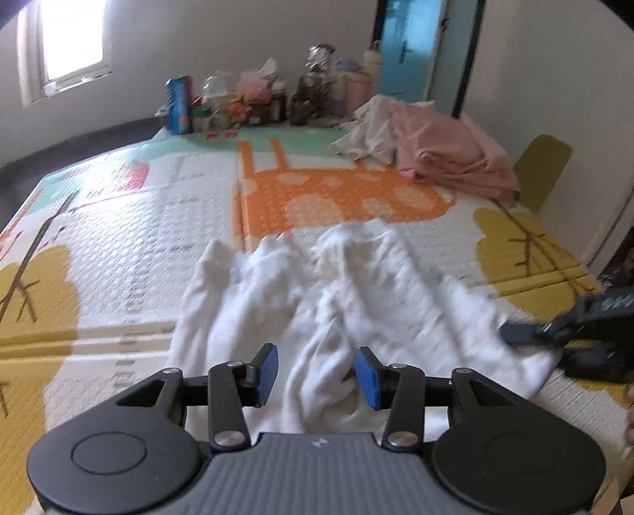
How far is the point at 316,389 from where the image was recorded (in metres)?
0.175

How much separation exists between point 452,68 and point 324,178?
1.791 m

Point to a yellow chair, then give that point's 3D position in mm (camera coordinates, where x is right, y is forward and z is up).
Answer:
[543,170], at (1071, 1043, 521)

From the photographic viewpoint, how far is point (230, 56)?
1021 millimetres

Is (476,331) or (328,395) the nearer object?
(328,395)

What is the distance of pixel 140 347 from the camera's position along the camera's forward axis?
0.224 m

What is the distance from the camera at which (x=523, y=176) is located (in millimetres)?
1068

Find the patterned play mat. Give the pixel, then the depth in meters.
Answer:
(158, 221), 0.350 meters

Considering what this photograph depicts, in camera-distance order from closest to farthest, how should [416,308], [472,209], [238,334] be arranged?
[238,334] → [416,308] → [472,209]

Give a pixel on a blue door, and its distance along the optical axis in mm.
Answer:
(408, 43), 1732 mm

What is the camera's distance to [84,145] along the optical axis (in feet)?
3.348

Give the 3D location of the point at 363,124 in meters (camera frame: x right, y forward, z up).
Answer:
(0.102, 0.610, 0.355)

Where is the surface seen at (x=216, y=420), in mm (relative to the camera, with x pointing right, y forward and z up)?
(-25, 64, -35)

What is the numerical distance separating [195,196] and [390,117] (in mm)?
463

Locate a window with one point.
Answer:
(71, 35)

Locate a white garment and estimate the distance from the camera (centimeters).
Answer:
(337, 300), 22.8 centimeters

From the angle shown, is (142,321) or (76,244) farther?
(76,244)

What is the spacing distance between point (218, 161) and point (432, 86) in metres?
1.896

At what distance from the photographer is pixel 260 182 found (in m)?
0.438

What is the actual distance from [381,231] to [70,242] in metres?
0.418

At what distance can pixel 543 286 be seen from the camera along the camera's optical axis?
343 millimetres

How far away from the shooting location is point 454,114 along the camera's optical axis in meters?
1.572
